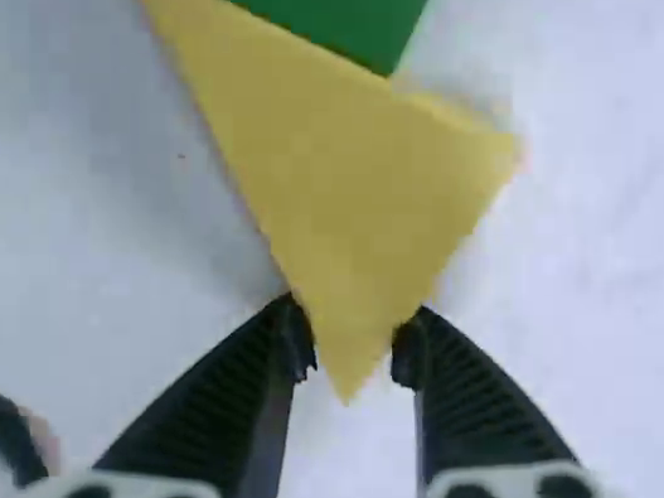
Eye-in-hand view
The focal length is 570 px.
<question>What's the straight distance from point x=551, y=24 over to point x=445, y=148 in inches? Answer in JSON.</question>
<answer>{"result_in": 1.1}</answer>
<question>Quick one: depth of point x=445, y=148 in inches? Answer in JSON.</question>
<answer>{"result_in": 4.2}</answer>
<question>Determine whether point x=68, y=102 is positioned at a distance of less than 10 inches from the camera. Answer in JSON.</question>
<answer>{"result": true}</answer>
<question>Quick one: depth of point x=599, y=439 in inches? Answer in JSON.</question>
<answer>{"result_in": 5.2}</answer>
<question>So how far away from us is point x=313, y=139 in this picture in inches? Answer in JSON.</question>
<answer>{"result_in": 4.3}</answer>
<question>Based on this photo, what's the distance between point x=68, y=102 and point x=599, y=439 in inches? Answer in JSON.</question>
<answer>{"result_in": 5.4}</answer>
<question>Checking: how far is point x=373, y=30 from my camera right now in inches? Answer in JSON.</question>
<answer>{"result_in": 3.8}</answer>
